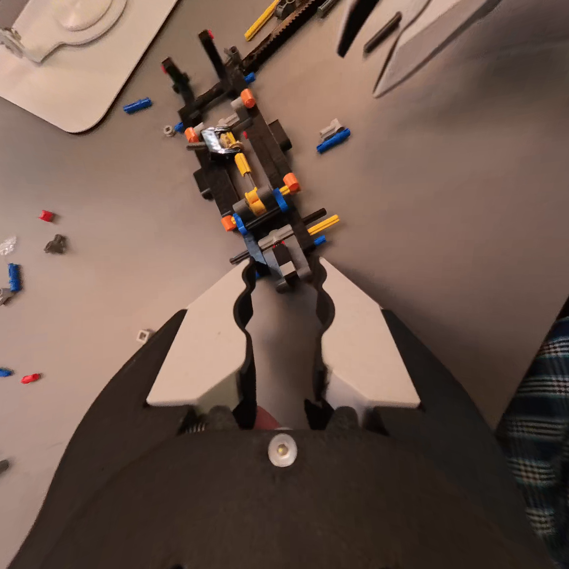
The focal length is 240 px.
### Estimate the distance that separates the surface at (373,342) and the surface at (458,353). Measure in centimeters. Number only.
9.0

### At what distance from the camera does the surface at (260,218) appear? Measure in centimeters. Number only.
14.6

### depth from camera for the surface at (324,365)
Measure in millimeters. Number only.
71

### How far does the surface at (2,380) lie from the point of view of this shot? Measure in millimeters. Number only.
186

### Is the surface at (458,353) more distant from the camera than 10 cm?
yes

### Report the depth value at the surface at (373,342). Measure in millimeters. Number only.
79

